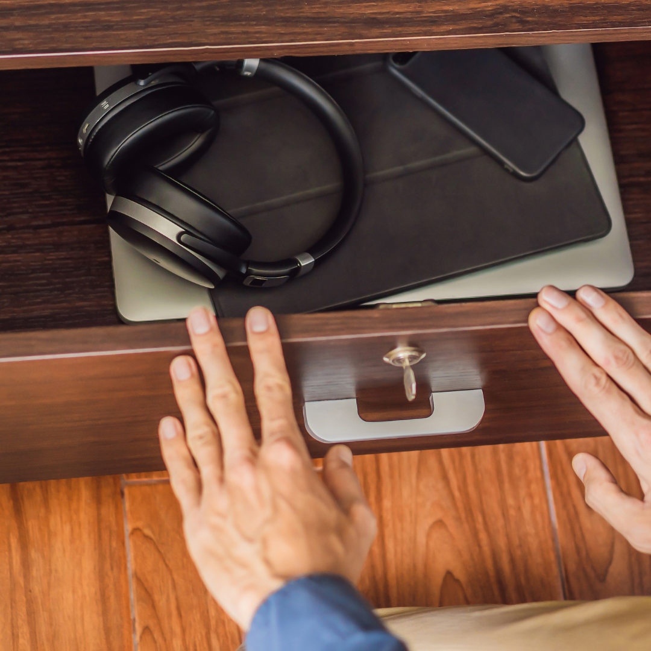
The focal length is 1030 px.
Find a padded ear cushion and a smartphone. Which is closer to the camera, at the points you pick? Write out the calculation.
Padded ear cushion: at (152, 132), depth ≈ 62.8 cm
Smartphone: at (493, 105), depth ≈ 71.8 cm
Depths: 62.8 < 71.8
Closer: padded ear cushion
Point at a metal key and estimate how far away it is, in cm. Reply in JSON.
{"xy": [406, 364], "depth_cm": 58.2}
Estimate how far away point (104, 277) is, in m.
0.688
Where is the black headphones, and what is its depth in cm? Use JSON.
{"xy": [176, 140], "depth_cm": 66.7}
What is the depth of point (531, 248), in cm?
69.3
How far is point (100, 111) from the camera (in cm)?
61.8
